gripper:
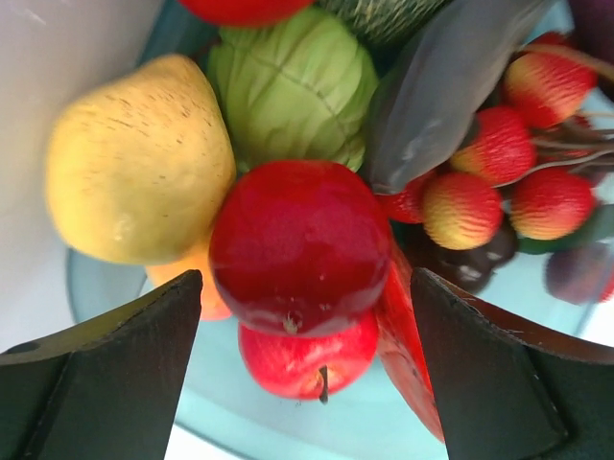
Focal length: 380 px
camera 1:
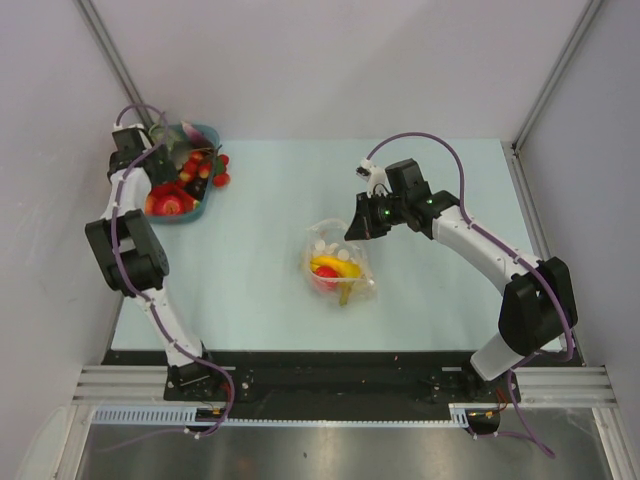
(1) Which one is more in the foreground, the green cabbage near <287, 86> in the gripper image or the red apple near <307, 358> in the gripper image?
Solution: The green cabbage
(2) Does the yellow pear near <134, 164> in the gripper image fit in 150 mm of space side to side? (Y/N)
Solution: Y
